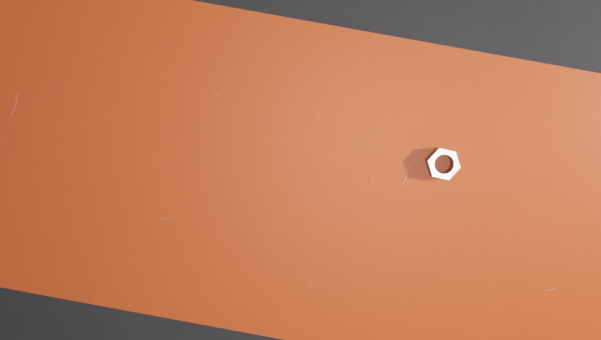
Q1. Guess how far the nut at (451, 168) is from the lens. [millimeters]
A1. 318 millimeters

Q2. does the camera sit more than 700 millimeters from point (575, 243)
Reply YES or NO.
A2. NO

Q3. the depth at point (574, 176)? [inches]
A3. 12.7 inches

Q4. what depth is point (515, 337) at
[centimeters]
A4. 33.4 centimeters

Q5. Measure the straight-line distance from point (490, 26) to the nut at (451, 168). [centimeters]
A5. 9.8 centimeters

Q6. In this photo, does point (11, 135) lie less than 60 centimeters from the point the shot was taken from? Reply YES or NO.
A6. YES

